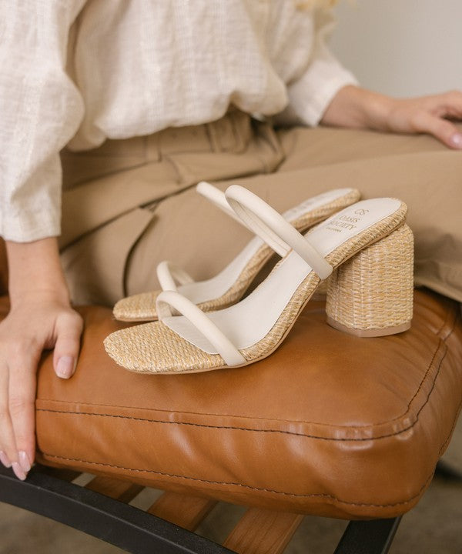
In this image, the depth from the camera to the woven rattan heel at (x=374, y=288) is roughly 63.2 centimeters.
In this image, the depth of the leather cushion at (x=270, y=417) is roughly 58.2 centimeters.
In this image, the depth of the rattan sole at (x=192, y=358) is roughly 61.5 centimeters.
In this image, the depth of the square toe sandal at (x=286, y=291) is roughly 65.0 centimeters.
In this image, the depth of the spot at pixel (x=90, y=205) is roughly 85.9 centimeters.
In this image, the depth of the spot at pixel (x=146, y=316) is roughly 71.5 centimeters.
